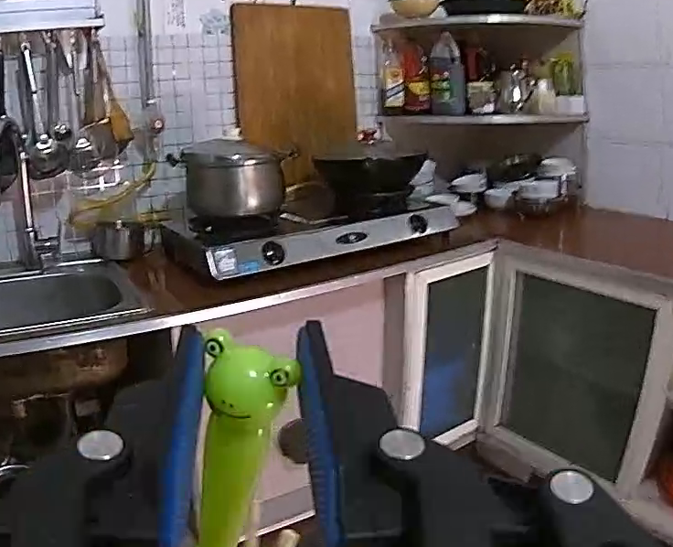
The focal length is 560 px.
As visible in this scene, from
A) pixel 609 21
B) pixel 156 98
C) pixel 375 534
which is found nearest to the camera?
pixel 375 534

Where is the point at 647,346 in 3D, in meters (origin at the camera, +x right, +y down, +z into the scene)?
(0.743, 0.193, 1.189)

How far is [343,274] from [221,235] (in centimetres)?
28.8

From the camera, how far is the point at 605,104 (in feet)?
5.642

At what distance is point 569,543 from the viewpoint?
2.40 inches

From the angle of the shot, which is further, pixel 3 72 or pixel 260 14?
pixel 260 14

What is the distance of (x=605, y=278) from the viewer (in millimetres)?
1256

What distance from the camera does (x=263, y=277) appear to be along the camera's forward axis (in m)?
1.238

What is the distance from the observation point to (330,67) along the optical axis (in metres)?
1.756

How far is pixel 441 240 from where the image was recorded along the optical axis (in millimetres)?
1527

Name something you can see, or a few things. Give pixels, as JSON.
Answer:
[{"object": "green frog-handled fork", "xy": [231, 470]}]

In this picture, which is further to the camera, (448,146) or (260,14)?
(448,146)

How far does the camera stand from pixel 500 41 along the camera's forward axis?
181.7cm

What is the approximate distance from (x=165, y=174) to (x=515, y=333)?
109.8cm

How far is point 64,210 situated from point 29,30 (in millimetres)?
492

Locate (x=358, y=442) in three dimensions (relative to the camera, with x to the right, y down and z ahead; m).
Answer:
(0.004, 0.026, 0.084)

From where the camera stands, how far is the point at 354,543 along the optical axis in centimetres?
6.8

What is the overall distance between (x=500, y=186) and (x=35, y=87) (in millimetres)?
1542
